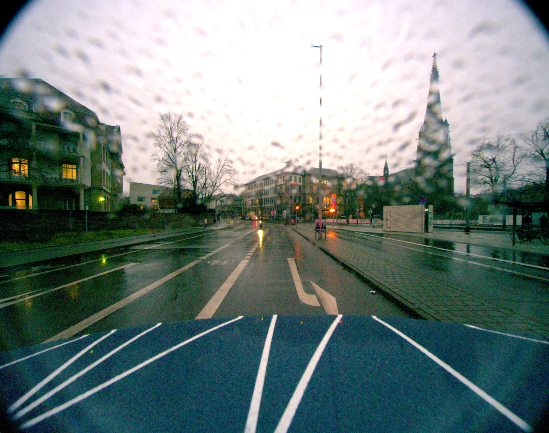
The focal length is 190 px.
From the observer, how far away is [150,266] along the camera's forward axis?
7.04 metres

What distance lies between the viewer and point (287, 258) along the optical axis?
25.8 ft

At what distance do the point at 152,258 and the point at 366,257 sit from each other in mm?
8865

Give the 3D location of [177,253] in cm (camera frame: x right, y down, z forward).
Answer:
(-493, 174, 968)

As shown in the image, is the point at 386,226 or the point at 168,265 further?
the point at 386,226

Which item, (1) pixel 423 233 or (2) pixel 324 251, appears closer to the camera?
(2) pixel 324 251

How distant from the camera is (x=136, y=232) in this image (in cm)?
1845

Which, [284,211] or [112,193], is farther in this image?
[284,211]

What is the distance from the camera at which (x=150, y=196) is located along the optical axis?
7862cm

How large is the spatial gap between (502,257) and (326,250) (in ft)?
24.2

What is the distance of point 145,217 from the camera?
1018 inches

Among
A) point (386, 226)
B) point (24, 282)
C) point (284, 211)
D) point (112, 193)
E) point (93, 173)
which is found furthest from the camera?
point (284, 211)

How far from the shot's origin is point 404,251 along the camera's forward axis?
19.5 metres

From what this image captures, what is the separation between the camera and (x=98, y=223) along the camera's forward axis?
72.8ft

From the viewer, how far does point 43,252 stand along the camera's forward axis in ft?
30.8

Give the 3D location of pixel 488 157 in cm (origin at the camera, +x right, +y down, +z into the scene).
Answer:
(4766, -1367, 4311)

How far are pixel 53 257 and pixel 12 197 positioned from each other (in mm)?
33496

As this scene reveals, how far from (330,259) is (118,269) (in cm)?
755

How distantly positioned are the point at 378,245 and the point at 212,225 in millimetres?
32725

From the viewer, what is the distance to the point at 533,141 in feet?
126

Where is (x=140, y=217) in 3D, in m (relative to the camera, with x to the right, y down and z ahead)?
(-17.76, -0.11, 25.34)

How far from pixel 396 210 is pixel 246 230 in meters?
17.4

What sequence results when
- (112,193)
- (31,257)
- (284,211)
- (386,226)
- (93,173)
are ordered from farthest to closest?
(284,211) > (112,193) > (93,173) > (386,226) > (31,257)
